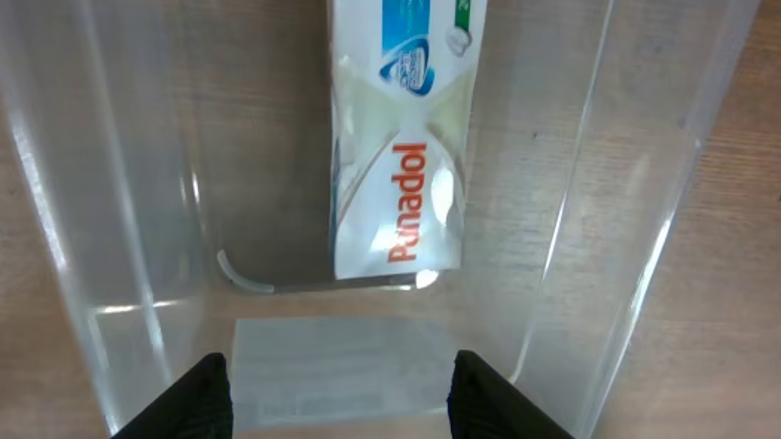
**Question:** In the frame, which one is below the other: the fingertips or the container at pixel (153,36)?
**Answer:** the fingertips

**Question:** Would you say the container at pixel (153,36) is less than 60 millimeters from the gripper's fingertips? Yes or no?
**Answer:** no

